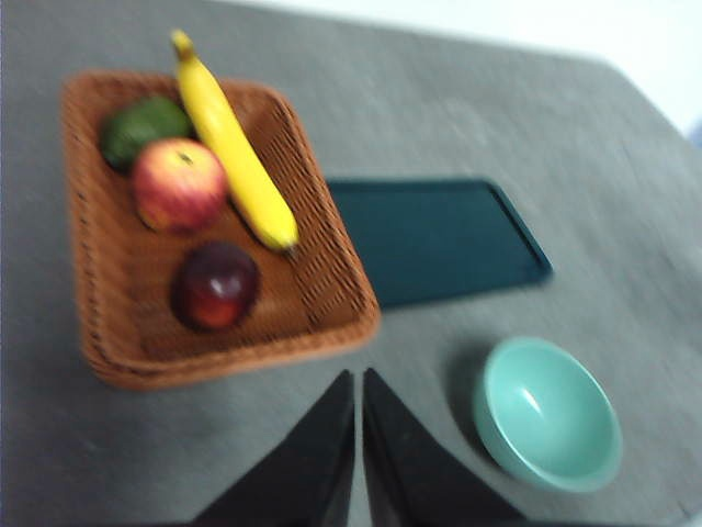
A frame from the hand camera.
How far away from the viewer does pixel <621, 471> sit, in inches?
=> Around 17.9 inches.
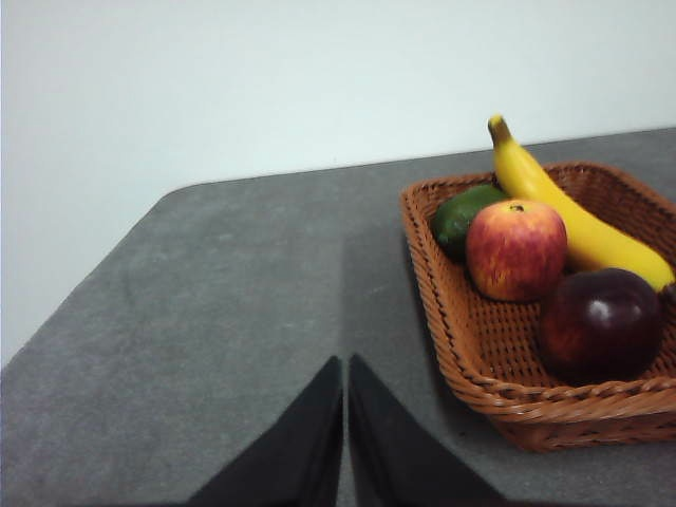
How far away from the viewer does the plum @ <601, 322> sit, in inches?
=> Around 9.6 inches.
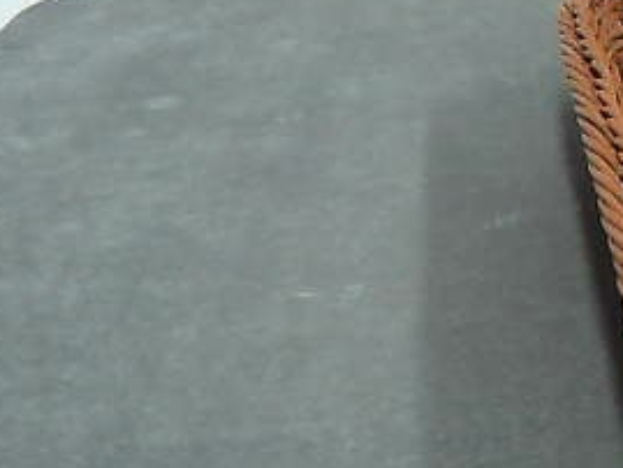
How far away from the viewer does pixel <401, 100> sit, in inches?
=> Around 20.1 inches.
